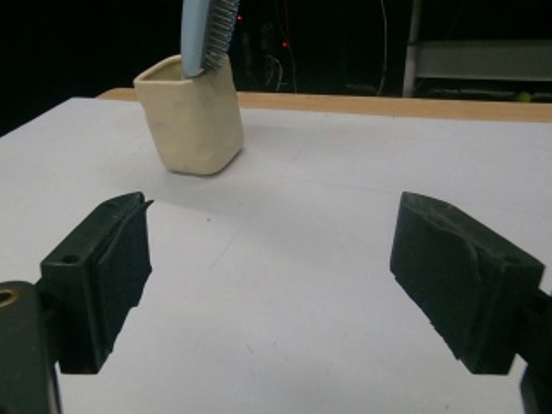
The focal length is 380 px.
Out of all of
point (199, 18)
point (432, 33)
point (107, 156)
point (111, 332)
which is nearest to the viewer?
point (111, 332)

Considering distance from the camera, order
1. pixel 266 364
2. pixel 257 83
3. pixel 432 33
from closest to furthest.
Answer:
pixel 266 364
pixel 432 33
pixel 257 83

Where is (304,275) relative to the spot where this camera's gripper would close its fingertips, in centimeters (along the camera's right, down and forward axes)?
(2.2, 4.3, 16.5)

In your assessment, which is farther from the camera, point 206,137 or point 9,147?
point 9,147

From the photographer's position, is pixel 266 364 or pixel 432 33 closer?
pixel 266 364

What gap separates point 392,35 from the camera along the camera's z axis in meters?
1.574

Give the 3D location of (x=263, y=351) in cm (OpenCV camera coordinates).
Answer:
(-0.8, 9.0, 23.4)

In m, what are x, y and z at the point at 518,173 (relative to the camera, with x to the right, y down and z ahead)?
(0.206, -0.029, 0.340)

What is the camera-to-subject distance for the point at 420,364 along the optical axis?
218 millimetres

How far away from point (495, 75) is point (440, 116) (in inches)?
51.06

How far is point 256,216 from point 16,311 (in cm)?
28.2

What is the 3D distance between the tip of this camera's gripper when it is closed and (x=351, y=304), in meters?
0.161

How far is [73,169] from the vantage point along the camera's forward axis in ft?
1.500

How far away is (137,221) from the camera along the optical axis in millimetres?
89

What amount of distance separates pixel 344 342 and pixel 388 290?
50mm

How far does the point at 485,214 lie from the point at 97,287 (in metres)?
0.306

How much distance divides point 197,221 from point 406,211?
26.8cm

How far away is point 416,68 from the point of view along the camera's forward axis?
1598mm

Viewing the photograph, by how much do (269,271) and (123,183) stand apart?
0.742 feet

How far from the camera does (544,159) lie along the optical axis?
35.2cm

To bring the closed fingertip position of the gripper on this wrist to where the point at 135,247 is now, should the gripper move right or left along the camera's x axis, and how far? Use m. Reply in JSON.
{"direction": "left", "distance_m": 0.032}

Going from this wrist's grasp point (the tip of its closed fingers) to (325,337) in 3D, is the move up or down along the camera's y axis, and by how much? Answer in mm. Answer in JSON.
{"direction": "down", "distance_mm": 75}

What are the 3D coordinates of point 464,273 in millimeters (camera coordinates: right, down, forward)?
(37, 13, 78)

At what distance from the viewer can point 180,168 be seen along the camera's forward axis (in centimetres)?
40.2

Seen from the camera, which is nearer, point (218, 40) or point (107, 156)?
point (218, 40)

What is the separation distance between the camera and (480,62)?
1.523 metres

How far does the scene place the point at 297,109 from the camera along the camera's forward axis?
0.556m
